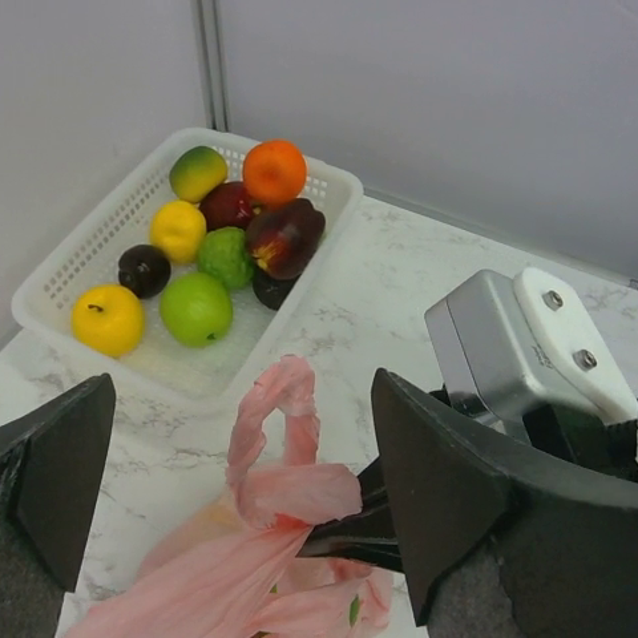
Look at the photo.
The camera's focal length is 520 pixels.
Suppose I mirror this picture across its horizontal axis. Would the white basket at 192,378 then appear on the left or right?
left
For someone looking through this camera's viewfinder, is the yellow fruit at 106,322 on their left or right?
left
